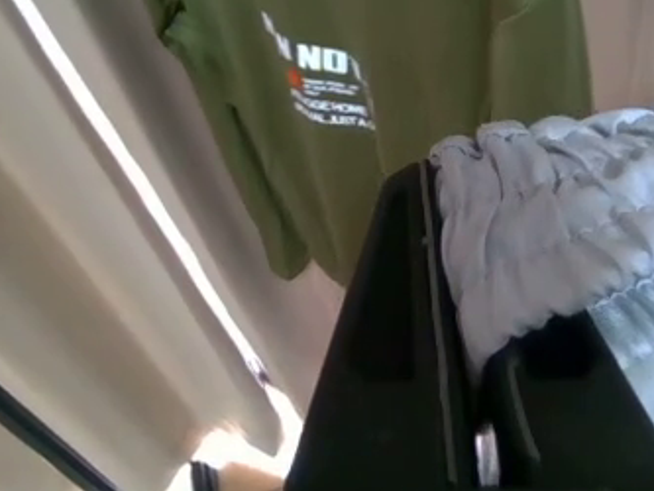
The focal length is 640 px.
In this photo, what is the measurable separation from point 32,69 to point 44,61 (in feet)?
0.046

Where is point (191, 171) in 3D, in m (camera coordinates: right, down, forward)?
(-0.139, -0.078, 0.691)

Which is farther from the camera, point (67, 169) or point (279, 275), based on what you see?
point (279, 275)

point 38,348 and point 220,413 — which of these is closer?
point 38,348

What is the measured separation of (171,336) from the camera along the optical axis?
879mm

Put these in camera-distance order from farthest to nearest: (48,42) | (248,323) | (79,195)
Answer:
(248,323)
(79,195)
(48,42)

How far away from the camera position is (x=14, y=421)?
23.82 inches

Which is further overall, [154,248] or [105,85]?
[154,248]

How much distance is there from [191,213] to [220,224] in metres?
0.045

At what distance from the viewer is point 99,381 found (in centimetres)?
91.1

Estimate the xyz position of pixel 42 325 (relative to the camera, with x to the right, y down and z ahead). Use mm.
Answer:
(-334, 93, 812)

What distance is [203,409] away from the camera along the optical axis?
3.399ft

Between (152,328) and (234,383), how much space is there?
0.144 m

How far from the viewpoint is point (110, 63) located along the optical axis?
576 millimetres

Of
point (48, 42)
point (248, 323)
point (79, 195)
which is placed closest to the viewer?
point (48, 42)

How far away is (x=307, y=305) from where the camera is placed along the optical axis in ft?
3.013

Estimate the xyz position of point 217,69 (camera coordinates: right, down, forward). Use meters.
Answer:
(-0.098, -0.161, 0.595)

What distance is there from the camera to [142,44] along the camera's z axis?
59.0 centimetres

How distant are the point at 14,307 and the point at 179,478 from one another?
461 millimetres

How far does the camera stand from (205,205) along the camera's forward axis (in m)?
0.723

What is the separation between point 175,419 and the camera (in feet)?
3.441

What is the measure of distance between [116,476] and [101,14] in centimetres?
71.5

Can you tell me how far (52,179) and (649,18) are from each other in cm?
70.6
